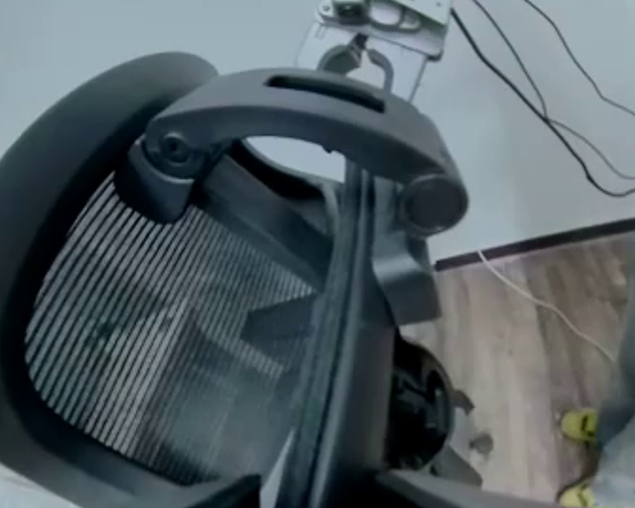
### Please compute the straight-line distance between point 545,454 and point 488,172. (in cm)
93.9

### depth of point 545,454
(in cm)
58.3

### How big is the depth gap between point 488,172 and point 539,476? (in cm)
41.7

